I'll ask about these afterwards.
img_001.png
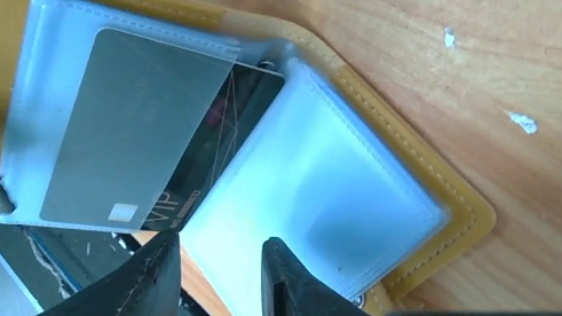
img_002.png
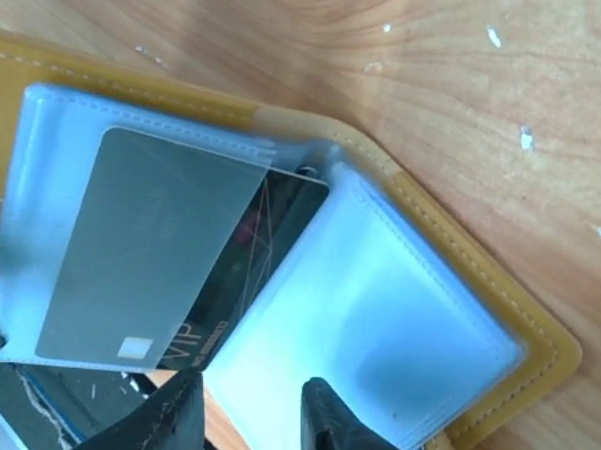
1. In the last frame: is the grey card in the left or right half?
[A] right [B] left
B
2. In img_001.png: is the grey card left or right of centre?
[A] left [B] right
A
